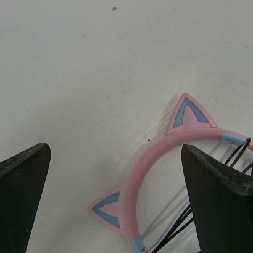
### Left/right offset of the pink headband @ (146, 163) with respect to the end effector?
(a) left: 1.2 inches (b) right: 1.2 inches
b

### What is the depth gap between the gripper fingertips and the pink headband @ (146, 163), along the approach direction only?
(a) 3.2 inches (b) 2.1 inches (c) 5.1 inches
b

